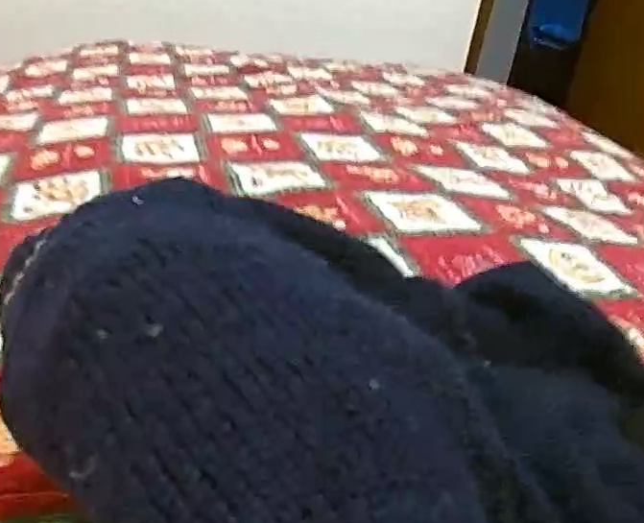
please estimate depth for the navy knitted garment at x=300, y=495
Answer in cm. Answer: Estimated at 7.2 centimetres.
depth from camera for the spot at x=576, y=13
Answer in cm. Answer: About 359.3 centimetres from the camera.
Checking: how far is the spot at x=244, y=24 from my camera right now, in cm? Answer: 189.0 centimetres from the camera.
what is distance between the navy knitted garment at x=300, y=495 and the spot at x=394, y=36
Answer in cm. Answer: Somewhere around 227.7 centimetres.
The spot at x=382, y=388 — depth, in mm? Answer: 90 millimetres.
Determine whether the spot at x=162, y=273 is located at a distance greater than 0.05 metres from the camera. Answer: yep
